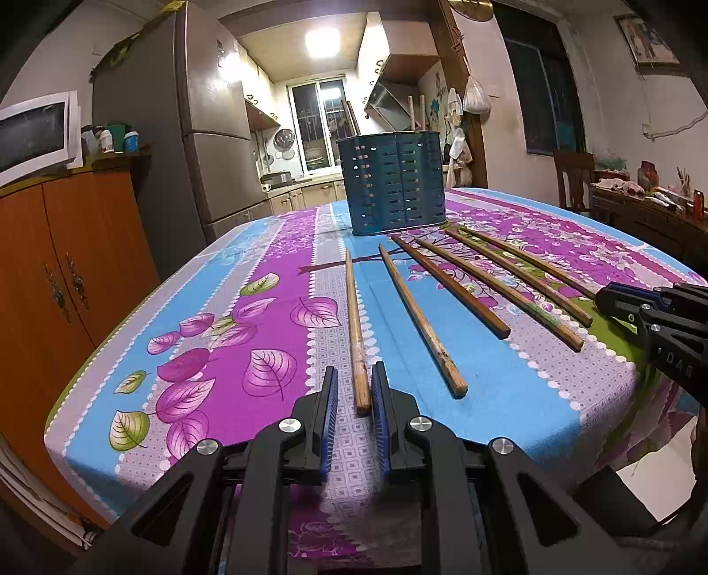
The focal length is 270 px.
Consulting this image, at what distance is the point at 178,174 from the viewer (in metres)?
0.753

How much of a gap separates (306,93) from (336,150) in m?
0.970

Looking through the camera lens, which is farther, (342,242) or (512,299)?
(342,242)

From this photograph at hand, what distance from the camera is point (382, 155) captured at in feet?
1.065

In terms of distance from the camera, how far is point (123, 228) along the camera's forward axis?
645 millimetres

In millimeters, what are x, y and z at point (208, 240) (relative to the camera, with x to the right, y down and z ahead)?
(-525, -222, 871)

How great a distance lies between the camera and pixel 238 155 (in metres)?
1.035

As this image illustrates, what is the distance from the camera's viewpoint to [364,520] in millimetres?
73

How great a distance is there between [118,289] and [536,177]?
2.299m

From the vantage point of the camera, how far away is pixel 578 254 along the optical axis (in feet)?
0.744

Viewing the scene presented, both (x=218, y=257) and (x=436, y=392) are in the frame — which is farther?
(x=218, y=257)

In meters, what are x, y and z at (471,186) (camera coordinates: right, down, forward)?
(0.757, -0.736, 1.524)

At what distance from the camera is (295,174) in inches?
130.26

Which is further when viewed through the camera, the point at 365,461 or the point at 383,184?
the point at 383,184

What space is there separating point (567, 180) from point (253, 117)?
2.974 metres

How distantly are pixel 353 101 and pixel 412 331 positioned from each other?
3.928 metres

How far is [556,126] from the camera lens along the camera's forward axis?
1305 mm

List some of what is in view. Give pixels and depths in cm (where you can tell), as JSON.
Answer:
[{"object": "dark blue slotted utensil holder", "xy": [392, 181], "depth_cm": 34.5}, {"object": "table", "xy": [110, 442]}]
